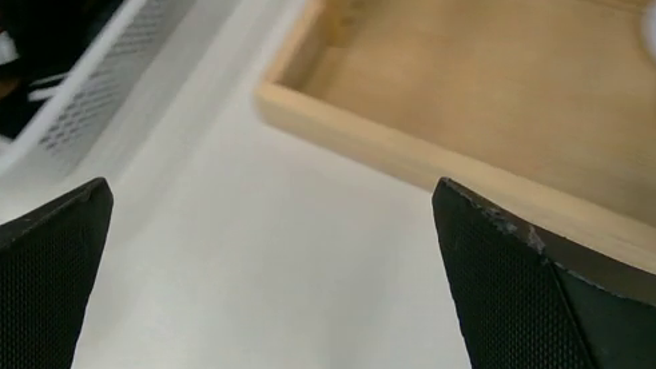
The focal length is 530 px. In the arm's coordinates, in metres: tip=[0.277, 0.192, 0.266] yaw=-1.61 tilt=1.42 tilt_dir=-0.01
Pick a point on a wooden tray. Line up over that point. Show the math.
Wooden tray: pixel (492, 68)
Where the gripper would land: (334, 333)
Offset right in the image ≈ 0.143 m
Offset up in the image ≈ 0.201 m
Image right, in the arm's axes = (cos(yaw), sin(yaw)) = (cos(-1.61), sin(-1.61)) = (-0.039, -0.999)
Image up, in the arm's axes = (-sin(yaw), cos(yaw)) = (0.999, -0.039)
Move = offset right · image right + offset up · image up = 0.143 · (-0.039, -0.999) + 0.201 · (0.999, -0.039) = (0.195, -0.151) m
Goal = tip + move = (0.277, 0.192) + (0.195, -0.151) = (0.472, 0.041) m
Distance to move = √(0.195² + (-0.151)²) = 0.247 m
Lined up before moving (within 0.02 m)? 0.247 ≥ 0.02, so no
